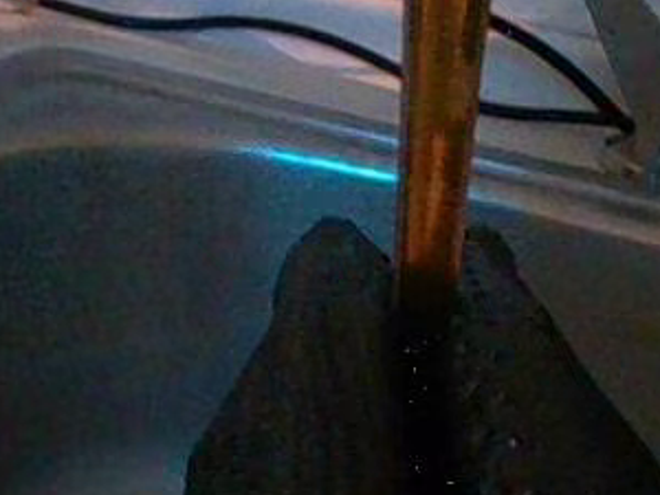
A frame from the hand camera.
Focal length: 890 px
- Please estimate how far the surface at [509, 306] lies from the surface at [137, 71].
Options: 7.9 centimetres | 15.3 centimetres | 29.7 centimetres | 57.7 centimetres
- 29.7 centimetres
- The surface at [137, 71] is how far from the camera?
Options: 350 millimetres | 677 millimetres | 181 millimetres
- 350 millimetres
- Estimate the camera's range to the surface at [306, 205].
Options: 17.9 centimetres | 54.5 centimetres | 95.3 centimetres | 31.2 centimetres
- 31.2 centimetres
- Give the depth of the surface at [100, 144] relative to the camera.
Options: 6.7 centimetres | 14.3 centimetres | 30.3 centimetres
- 30.3 centimetres
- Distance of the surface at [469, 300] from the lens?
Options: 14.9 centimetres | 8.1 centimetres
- 8.1 centimetres
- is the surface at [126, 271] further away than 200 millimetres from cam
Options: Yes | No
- Yes
